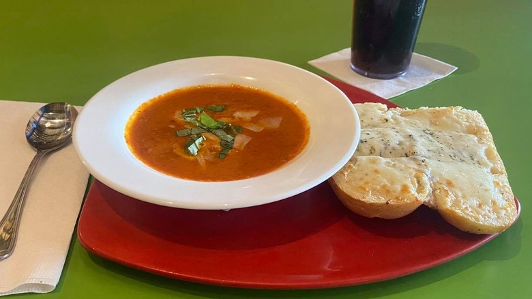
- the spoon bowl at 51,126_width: 4.9 cm
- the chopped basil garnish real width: 4.7 cm
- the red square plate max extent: 29.5 cm
